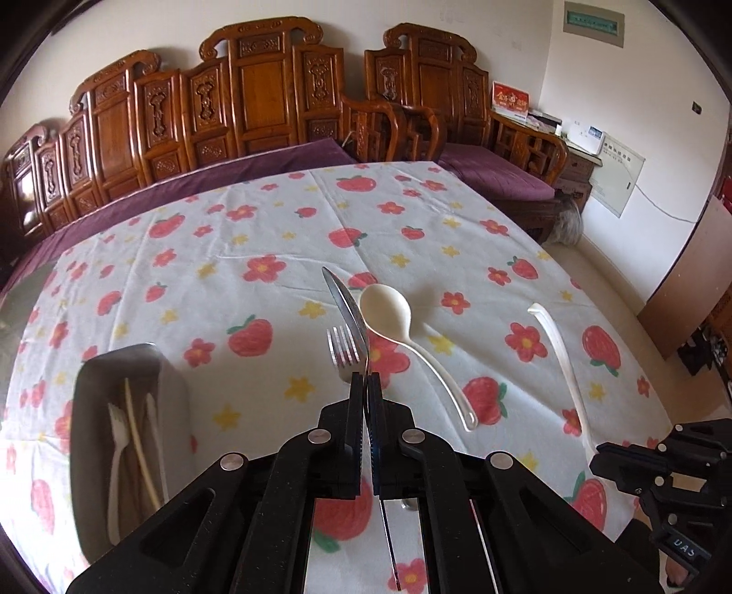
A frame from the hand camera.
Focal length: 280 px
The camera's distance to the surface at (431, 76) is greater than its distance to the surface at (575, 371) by 72.4 centimeters.
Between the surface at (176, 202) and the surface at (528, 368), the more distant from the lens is the surface at (176, 202).
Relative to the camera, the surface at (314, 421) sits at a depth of 22.4 centimeters.
